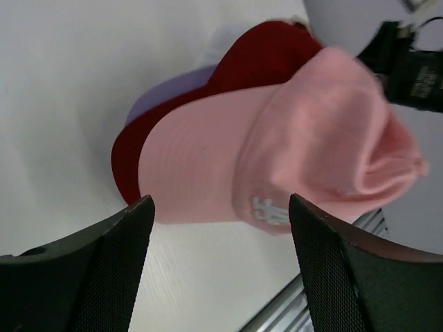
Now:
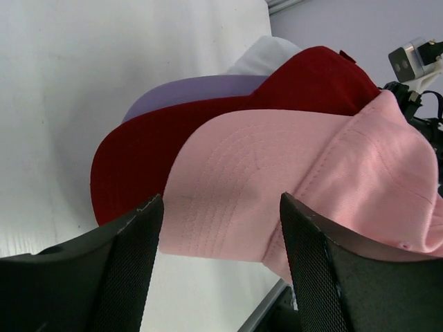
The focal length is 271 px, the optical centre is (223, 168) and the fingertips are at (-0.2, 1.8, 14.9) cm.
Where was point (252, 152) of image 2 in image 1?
[196, 137]
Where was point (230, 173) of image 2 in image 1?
[182, 158]
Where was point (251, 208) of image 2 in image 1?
[207, 182]
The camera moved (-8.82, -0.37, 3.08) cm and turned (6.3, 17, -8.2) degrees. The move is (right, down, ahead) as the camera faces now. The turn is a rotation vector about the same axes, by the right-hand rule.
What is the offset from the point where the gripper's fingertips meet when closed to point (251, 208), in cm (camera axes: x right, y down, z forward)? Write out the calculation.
Same point in image 1: (207, 182)
Lens distortion: small
Without the rotation = (207, 182) rotated by (-6.3, -17, 8.2) degrees = (118, 206)
Shift in x = 118 - 251 = -133 px
Pixels from centre = 118 - 223 = -105 px
Depth = (focal length * move right - pixels from centre * move ahead) / shift = (271 * (-8.82) - (-105) * 3.08) / (-133) = (-2390.22 - (-323.4)) / (-133) = -2066.82 / (-133) = 15.5 cm
Right of the camera = (x - centre x) * depth / focal length = (251 - 223) * 15.5 / 271 = 1.6 cm
Down from the camera = (y - centre y) * depth / focal length = (208 - 168) * 15.5 / 271 = 2.3 cm
From the fingertips = (right, down, depth) - fingertips = (1.6, 2.3, 15.5) - (-0.2, 1.8, 14.9) = (1.8, 0.5, 0.6) cm
Is that point where the fingertips would close? yes
